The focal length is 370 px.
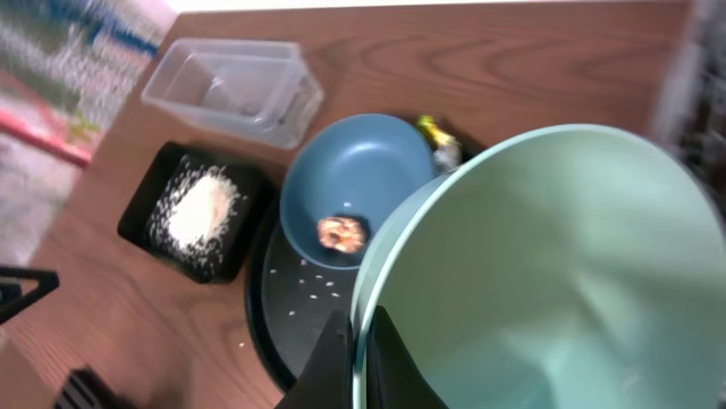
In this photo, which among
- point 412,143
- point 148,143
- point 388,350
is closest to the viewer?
point 388,350

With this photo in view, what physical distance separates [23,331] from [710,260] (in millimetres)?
992

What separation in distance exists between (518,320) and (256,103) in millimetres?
614

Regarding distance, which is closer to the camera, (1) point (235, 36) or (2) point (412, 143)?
(2) point (412, 143)

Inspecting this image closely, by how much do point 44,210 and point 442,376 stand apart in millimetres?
985

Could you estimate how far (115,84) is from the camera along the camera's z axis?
33.58 inches

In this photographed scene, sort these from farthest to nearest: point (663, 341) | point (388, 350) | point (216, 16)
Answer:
1. point (216, 16)
2. point (663, 341)
3. point (388, 350)

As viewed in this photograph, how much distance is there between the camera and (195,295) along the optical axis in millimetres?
555

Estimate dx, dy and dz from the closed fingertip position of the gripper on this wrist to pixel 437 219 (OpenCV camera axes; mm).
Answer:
(27, -29, 34)

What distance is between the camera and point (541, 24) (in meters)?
0.478

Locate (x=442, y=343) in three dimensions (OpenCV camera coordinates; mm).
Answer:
(32, 54, 141)

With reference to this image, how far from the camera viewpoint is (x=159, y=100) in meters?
0.629

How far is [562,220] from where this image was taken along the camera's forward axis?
0.446 feet

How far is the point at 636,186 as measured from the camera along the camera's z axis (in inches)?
4.72

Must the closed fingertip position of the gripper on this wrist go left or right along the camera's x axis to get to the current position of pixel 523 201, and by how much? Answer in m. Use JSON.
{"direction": "right", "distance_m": 0.059}

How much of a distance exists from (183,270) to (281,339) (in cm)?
20.0

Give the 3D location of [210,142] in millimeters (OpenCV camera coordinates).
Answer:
(-273, -110, 673)

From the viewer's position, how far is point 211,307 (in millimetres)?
534

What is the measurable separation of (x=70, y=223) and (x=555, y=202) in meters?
0.943

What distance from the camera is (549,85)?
0.443 m

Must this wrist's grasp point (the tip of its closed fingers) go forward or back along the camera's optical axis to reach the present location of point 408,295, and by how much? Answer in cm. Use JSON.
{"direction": "forward", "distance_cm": 3.7}

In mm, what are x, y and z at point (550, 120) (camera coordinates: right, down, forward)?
(223, -95, 426)

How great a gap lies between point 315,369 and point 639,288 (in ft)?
0.413

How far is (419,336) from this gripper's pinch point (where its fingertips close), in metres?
0.049

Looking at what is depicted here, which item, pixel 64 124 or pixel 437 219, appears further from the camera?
pixel 64 124

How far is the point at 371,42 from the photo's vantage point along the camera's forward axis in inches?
23.50
